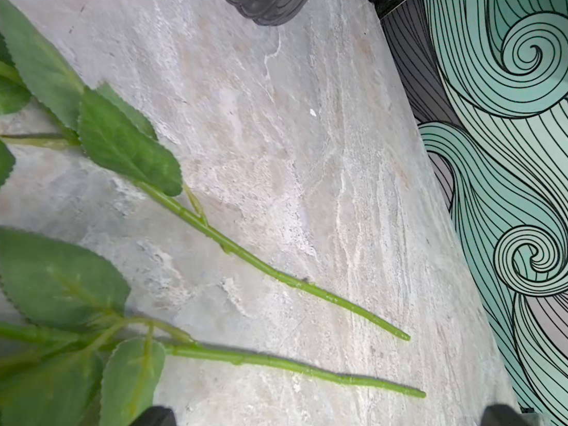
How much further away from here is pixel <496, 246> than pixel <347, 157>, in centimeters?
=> 20.2
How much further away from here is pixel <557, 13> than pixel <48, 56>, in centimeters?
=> 33.0
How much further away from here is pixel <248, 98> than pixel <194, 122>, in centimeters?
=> 4.7
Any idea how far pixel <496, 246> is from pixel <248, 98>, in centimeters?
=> 50.3
